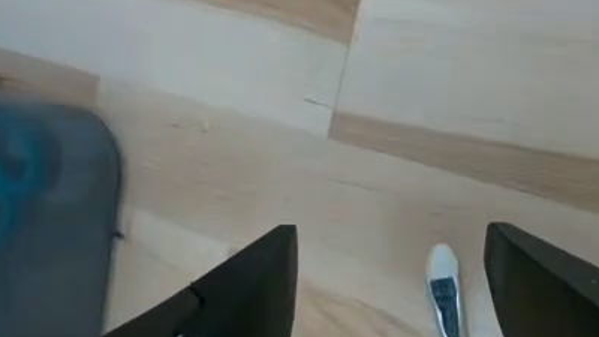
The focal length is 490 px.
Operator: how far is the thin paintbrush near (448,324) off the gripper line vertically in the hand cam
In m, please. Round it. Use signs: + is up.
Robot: -0.03
